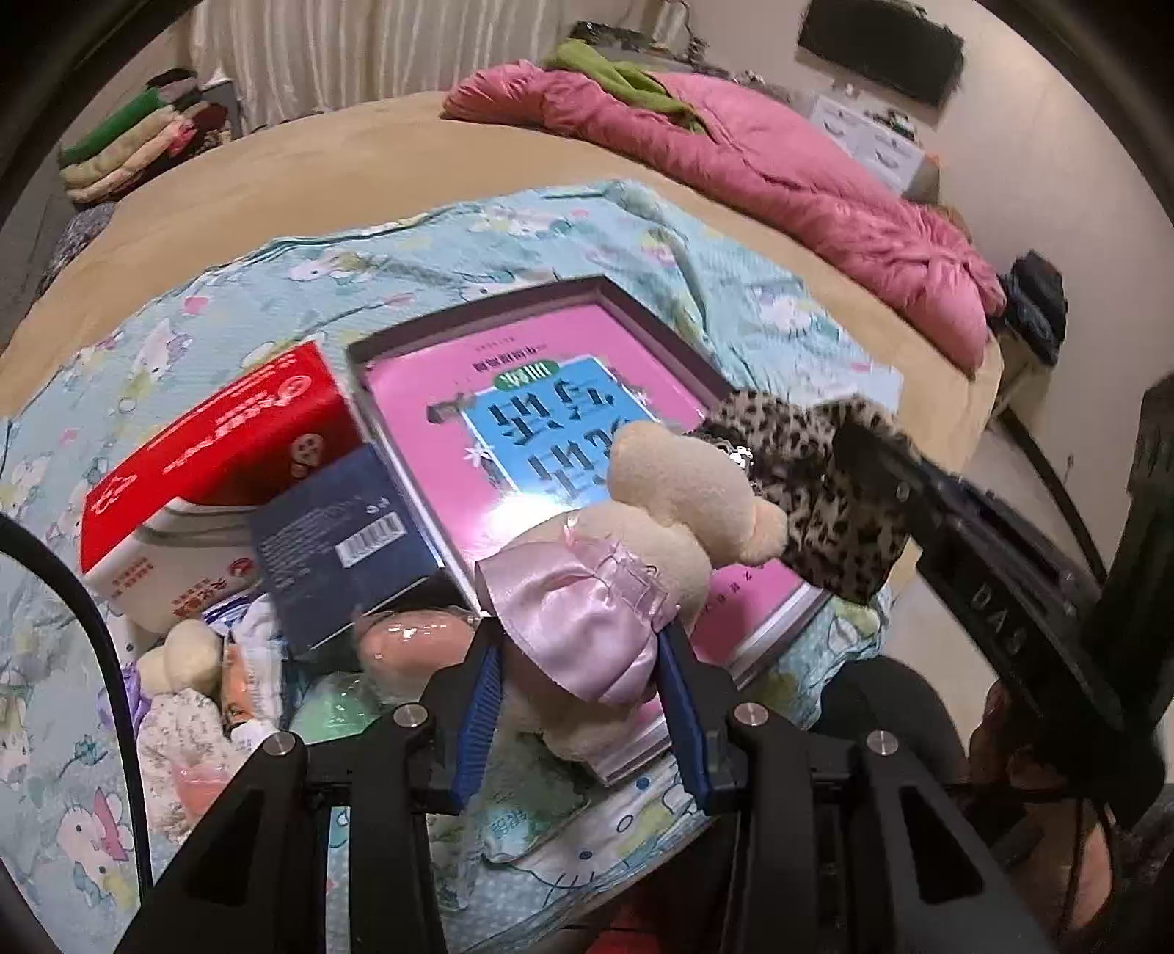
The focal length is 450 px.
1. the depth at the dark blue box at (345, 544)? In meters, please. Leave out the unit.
0.167
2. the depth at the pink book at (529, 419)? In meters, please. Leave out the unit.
0.287
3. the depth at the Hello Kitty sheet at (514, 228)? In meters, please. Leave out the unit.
0.437
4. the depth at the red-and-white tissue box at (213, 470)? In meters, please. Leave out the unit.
0.151
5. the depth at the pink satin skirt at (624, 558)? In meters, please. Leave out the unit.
0.110
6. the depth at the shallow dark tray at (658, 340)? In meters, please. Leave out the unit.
0.336
